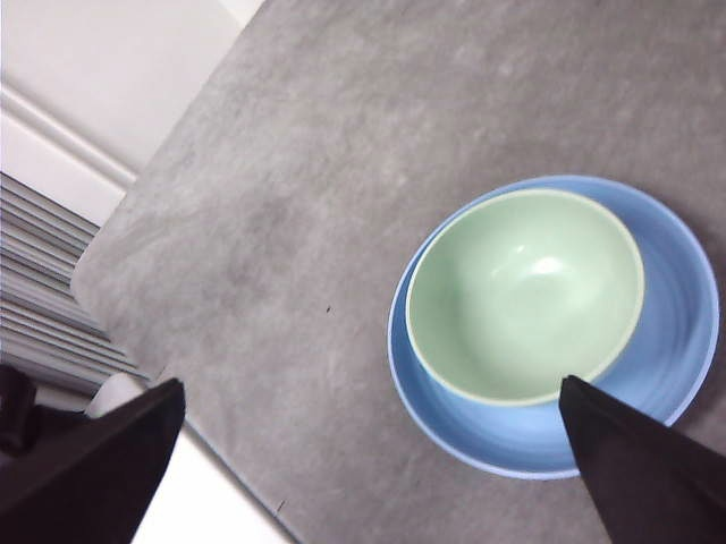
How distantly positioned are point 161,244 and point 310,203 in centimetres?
23.7

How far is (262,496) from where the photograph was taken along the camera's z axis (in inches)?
15.41

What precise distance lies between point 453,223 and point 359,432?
0.542 feet

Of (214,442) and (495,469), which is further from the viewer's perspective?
(214,442)

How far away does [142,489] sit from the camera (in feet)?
0.344

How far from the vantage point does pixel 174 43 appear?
1241 mm

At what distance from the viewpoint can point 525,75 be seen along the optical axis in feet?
1.453

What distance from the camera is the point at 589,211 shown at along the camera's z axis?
0.978 ft

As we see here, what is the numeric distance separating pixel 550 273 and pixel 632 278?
67 mm

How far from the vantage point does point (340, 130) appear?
550 millimetres

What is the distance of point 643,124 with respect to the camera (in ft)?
1.186

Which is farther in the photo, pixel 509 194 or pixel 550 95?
pixel 550 95

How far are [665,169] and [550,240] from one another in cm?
8.9

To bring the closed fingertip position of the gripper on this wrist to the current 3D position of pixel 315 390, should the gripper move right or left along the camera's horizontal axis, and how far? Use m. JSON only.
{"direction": "left", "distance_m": 0.046}

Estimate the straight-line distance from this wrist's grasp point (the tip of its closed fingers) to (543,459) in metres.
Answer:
0.202

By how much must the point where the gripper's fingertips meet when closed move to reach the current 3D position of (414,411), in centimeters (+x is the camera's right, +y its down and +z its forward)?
(2.6, 6.1, 20.3)

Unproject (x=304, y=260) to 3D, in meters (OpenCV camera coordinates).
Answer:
(-0.064, -0.010, 0.488)

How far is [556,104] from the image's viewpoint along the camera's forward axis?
41.0 cm

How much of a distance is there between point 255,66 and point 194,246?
295mm

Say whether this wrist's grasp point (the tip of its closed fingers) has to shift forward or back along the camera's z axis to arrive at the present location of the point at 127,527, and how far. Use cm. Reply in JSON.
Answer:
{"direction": "back", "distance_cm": 2.2}

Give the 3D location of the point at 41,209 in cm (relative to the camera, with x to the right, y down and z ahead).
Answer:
(-83.2, -15.5, 129.3)

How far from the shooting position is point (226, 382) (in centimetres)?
46.9

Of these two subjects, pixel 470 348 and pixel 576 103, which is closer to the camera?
pixel 470 348

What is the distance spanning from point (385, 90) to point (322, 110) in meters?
0.085

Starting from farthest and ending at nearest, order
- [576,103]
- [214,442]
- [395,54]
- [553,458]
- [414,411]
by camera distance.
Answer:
[395,54], [214,442], [576,103], [414,411], [553,458]

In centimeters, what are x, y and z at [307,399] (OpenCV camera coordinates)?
(-5.1, 10.4, 41.0)

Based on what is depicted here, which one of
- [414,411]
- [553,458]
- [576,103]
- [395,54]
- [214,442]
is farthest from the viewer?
[395,54]
